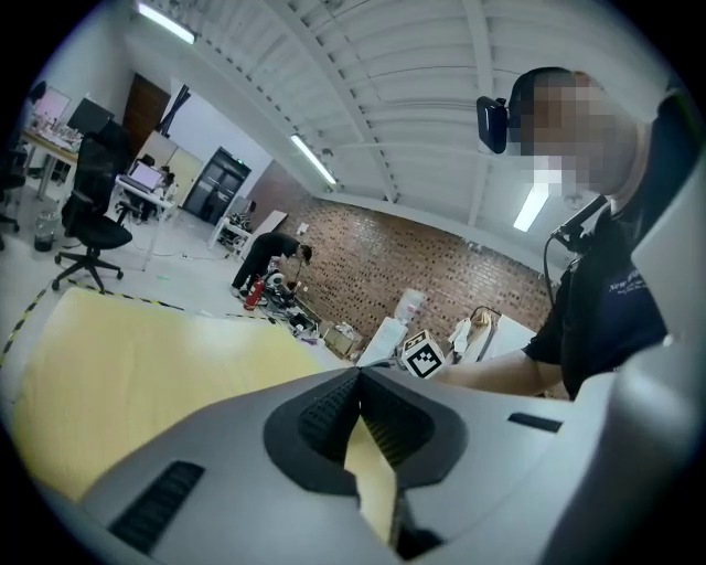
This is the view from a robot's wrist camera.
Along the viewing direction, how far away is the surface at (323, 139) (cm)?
Around 232.7 cm
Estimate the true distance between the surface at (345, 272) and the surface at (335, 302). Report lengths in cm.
Around 58.8 cm
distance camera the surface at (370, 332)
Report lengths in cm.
Around 252.0 cm
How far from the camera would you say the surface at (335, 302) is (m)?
Around 2.935 m
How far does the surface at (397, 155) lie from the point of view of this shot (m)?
Around 2.003 m
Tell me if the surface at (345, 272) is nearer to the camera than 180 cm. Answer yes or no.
No
